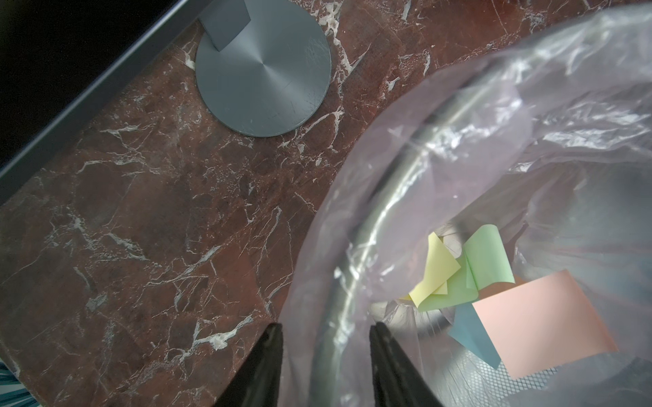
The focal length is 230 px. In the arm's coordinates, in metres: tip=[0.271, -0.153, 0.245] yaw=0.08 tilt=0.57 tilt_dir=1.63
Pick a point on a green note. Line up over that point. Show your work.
Green note: at (483, 248)
Going straight down, the gripper lands at: (323, 258)
Error right in the picture ≈ 0.152 m
Error up in the picture ≈ 0.023 m
Picture right, in the arm's axes = (cos(yaw), sin(yaw)) = (cos(0.08), sin(0.08)) = (0.997, 0.080)
Picture up, in the arm's axes = (-sin(yaw), cos(yaw)) = (-0.080, 0.997)
Move = error right * picture right + error up * picture up = 0.152 * (0.997, 0.080) + 0.023 * (-0.080, 0.997) = (0.150, 0.035) m
Target = tip + move = (0.271, -0.153) + (0.150, 0.035) = (0.421, -0.118) m
Distance to move = sqrt(0.150^2 + 0.035^2) = 0.154 m
Lined up already (within 0.02 m)? 0.154 >= 0.02, so no
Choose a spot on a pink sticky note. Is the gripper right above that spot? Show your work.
Pink sticky note: at (546, 329)
Going straight down, the gripper lands at: (323, 258)
Error right in the picture ≈ 0.166 m
Error up in the picture ≈ -0.030 m
Picture right, in the arm's axes = (cos(yaw), sin(yaw)) = (cos(0.08), sin(0.08)) = (0.997, 0.080)
Picture up, in the arm's axes = (-sin(yaw), cos(yaw)) = (-0.080, 0.997)
Move = error right * picture right + error up * picture up = 0.166 * (0.997, 0.080) + (-0.030) * (-0.080, 0.997) = (0.168, -0.017) m
Target = tip + move = (0.271, -0.153) + (0.168, -0.017) = (0.439, -0.170) m
Distance to move = sqrt(0.168^2 + (-0.017)^2) = 0.169 m
Lined up (within 0.02 m)? 0.169 >= 0.02, so no
